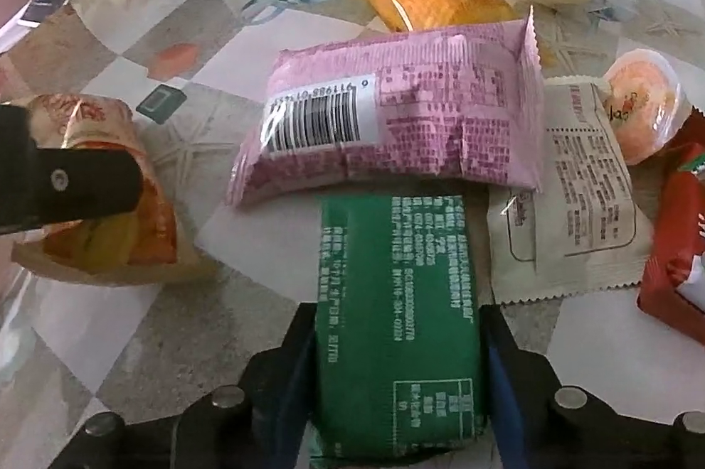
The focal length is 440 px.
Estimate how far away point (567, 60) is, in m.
0.197
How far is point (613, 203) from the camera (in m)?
0.133
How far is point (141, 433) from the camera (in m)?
0.067
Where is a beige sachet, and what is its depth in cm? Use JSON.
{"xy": [579, 182], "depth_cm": 13.6}
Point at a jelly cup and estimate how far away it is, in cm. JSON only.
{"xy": [643, 108], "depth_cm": 14.2}
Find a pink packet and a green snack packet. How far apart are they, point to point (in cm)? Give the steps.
Pink packet: pixel (394, 119), depth ≈ 12.2 cm
Green snack packet: pixel (398, 310), depth ≈ 10.5 cm
Difference across the image ≈ 5.0 cm
Depth difference = 12.2 − 10.5 = 1.7 cm
Straight-line distance = √(difference across the image² + depth difference²) = √(5.0² + 1.7²) = 5.3 cm
